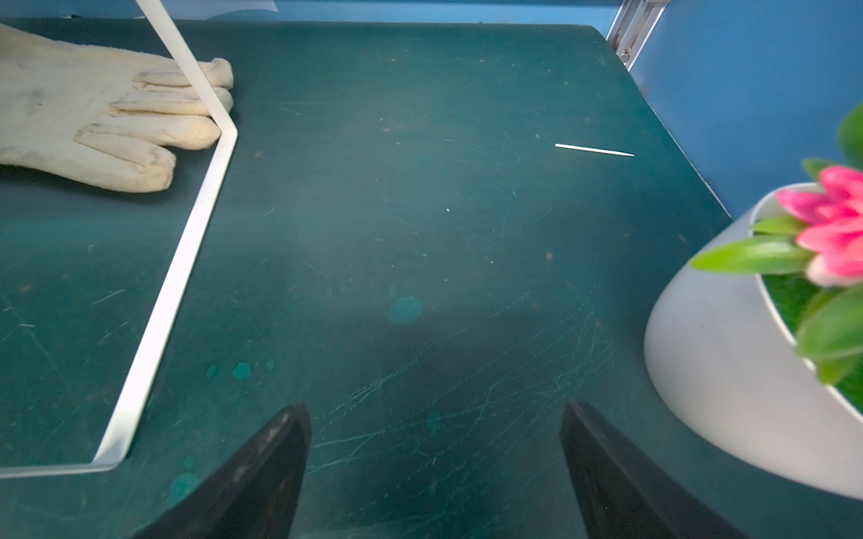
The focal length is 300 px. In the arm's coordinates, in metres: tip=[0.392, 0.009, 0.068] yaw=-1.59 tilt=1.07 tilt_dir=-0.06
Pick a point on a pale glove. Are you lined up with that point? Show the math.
Pale glove: pixel (94, 105)
Where the gripper would land if it went straight down: (425, 446)
Offset right in the picture: about -0.244 m
Offset up in the picture: about 0.195 m
Picture right, in the arm's axes = (cos(yaw), sin(yaw)) = (cos(-1.59), sin(-1.59)) = (-0.019, -1.000)
Picture up, in the arm's axes = (-sin(yaw), cos(yaw)) = (1.000, -0.019)
Move = offset right * picture right + offset up * picture up = -0.244 * (-0.019, -1.000) + 0.195 * (1.000, -0.019) = (0.200, 0.240) m
Goal = tip + move = (0.392, 0.009) + (0.200, 0.240) = (0.592, 0.249) m
Distance to move = sqrt(0.200^2 + 0.240^2) = 0.312 m
Lined up (within 0.02 m)? 0.312 >= 0.02, so no
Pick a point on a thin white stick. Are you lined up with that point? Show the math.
Thin white stick: pixel (582, 148)
Where the gripper would land if it went straight down: (425, 446)
Offset right in the picture: about 0.128 m
Offset up in the picture: about 0.200 m
Picture right, in the arm's axes = (cos(yaw), sin(yaw)) = (cos(-1.59), sin(-1.59)) = (-0.019, -1.000)
Picture up, in the arm's axes = (-sin(yaw), cos(yaw)) = (1.000, -0.019)
Move = offset right * picture right + offset up * picture up = 0.128 * (-0.019, -1.000) + 0.200 * (1.000, -0.019) = (0.198, -0.132) m
Goal = tip + move = (0.392, 0.009) + (0.198, -0.132) = (0.590, -0.123) m
Distance to move = sqrt(0.198^2 + (-0.132)^2) = 0.238 m
Lined up (within 0.02 m)? 0.238 >= 0.02, so no
